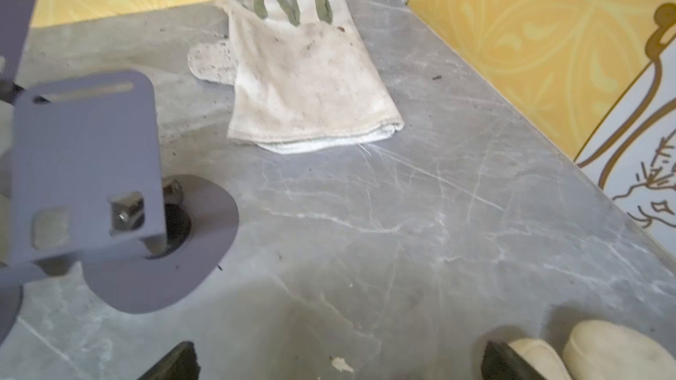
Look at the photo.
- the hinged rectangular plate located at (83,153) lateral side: Left.
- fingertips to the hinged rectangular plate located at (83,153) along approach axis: 2in.
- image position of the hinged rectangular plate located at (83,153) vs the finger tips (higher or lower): Higher.
